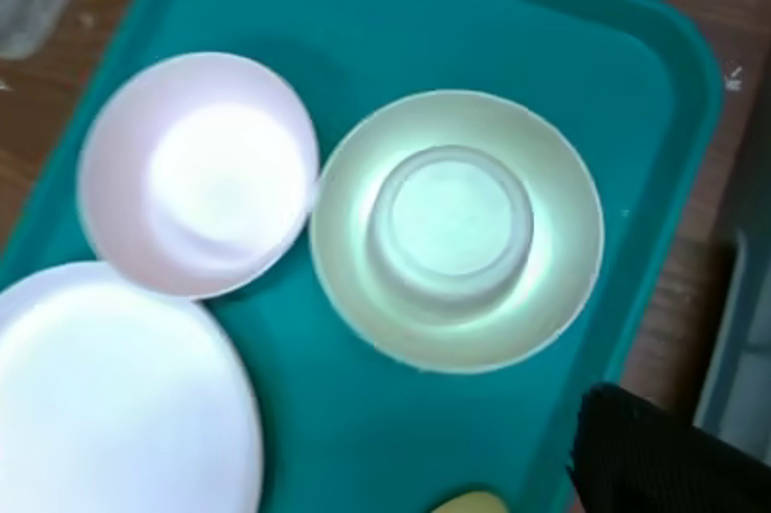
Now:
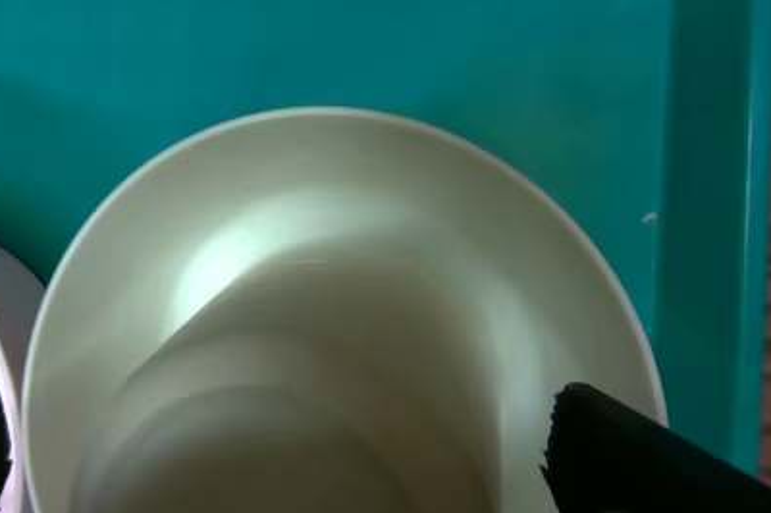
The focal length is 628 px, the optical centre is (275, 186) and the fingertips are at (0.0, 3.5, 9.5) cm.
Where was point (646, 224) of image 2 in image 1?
[623, 215]
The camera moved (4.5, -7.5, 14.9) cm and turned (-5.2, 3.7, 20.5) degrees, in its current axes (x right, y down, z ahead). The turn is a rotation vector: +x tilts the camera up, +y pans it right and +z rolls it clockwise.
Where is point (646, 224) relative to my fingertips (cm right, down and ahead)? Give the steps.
Match in image 1: (623, 215)
Lens distortion: small
Corrected for the turn = (623, 215) rotated by (5.2, -3.7, -20.5) degrees = (554, 45)
Parallax in y = 45 - 224 = -179 px
Pixels from centre = 45 - 186 = -141 px
Depth = (focal length × move down - pixels from centre × move ahead) / parallax = (628 × (-7.5) - (-141) × 14.9) / (-179) = (-4710 - (-2100.9)) / (-179) = -2609.1 / (-179) = 14.6 cm
Right of the camera = (x - centre x) × depth / focal length = (646 - 275) × 14.6 / 628 = 8.6 cm
Down from the camera = (y - centre y) × depth / focal length = (224 - 186) × 14.6 / 628 = 0.9 cm
From the fingertips = (right, down, depth) - fingertips = (8.6, 0.9, 14.6) - (0.0, 3.5, 9.5) = (8.6, -2.6, 5.1) cm
Would the fingertips close on that exact spot? no
